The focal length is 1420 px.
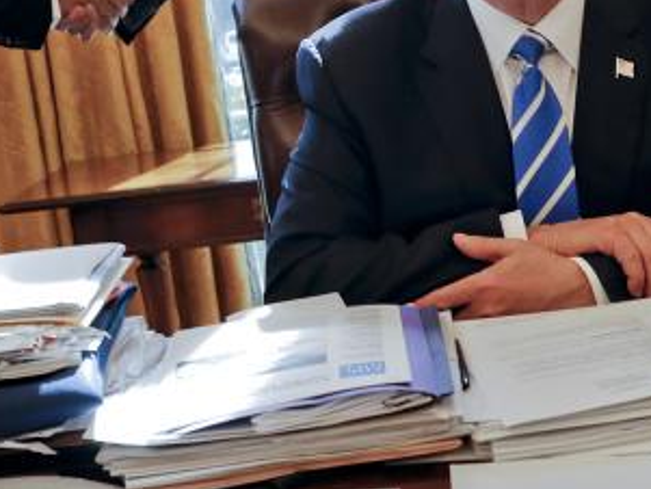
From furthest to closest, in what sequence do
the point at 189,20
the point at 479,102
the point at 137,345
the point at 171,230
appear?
the point at 189,20, the point at 171,230, the point at 479,102, the point at 137,345

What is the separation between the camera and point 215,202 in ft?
9.79

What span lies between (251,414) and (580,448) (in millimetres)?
267

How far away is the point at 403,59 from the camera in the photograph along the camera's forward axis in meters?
1.88

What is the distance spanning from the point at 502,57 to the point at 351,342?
2.23ft

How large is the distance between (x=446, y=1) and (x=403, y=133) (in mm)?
208

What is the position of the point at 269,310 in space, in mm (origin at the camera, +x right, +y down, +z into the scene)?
(-59, 69, 1495)

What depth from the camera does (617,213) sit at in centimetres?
176

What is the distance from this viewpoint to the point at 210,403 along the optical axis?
1213 mm

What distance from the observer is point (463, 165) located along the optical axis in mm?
1784

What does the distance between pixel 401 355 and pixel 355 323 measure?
5.6 inches

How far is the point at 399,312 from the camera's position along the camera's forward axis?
4.60 feet

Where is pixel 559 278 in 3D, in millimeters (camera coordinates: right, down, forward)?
(258, 37, 1568)

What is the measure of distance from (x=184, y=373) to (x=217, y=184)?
1.66 meters

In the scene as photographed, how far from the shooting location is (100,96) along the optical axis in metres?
3.63

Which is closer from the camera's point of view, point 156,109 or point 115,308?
point 115,308

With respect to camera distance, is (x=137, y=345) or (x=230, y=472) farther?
(x=137, y=345)

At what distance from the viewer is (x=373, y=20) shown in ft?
6.29

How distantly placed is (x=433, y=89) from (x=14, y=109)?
6.60ft

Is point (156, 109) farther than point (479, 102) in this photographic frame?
Yes

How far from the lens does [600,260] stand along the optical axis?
62.5 inches

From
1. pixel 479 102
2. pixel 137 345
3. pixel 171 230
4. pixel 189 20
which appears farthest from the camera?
pixel 189 20

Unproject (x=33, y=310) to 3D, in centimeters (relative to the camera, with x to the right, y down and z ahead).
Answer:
(-26, 6, 128)
